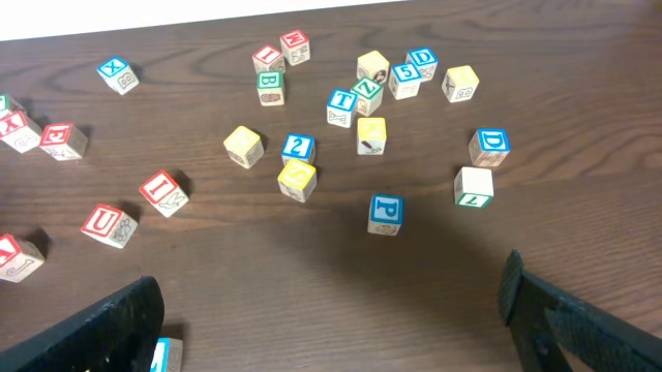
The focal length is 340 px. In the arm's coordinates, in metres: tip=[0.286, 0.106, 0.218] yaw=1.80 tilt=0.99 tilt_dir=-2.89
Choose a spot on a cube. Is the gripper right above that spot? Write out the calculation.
Cube: pixel (22, 258)
Spot straight below the gripper: (337, 364)
Offset right in the image ≈ -0.290 m
Offset up in the image ≈ 0.083 m
Image right, in the arm's axes = (cos(yaw), sin(yaw)) = (cos(1.80), sin(1.80)) = (-0.227, 0.974)
Image up, in the arm's axes = (-sin(yaw), cos(yaw)) = (-0.974, -0.227)
Move = offset right × image right + offset up × image up = -0.290 × (-0.227, 0.974) + 0.083 × (-0.974, -0.227) = (-0.015, -0.301) m
New position = tip + move = (0.286, 0.106) + (-0.015, -0.301) = (0.271, -0.195) m
Distance to move = √((-0.015)² + (-0.301)²) = 0.301 m
Lined up (within 0.02 m)? 0.301 ≥ 0.02, so no
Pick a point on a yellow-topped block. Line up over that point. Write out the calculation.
Yellow-topped block: pixel (297, 174)
Spot straight below the gripper: (337, 364)
Offset right in the image ≈ -0.038 m
Offset up in the image ≈ 0.169 m
Image right, in the arm's axes = (cos(yaw), sin(yaw)) = (cos(1.80), sin(1.80)) = (-0.227, 0.974)
Image up, in the arm's axes = (-sin(yaw), cos(yaw)) = (-0.974, -0.227)
Move = offset right × image right + offset up × image up = -0.038 × (-0.227, 0.974) + 0.169 × (-0.974, -0.227) = (-0.156, -0.075) m
New position = tip + move = (0.286, 0.106) + (-0.156, -0.075) = (0.130, 0.031) m
Distance to move = √((-0.156)² + (-0.075)²) = 0.173 m
Lined up to begin with (within 0.02 m)? 0.173 ≥ 0.02, so no
